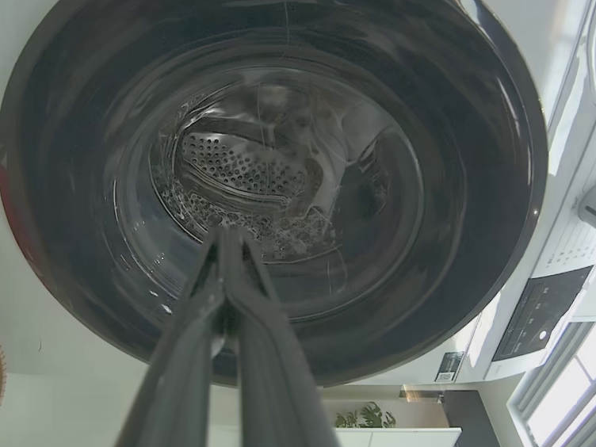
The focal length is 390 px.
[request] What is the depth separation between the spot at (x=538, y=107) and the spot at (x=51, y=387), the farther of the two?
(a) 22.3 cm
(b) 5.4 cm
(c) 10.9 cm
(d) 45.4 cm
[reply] (d)
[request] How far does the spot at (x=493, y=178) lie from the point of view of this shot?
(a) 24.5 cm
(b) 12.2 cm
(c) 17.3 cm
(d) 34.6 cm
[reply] (d)
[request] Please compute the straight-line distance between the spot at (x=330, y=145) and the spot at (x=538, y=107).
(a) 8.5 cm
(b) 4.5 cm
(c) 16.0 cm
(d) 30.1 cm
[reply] (c)
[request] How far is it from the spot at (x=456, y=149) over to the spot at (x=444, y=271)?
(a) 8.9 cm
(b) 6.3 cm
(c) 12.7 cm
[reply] (c)
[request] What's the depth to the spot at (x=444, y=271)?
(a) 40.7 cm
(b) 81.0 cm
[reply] (a)
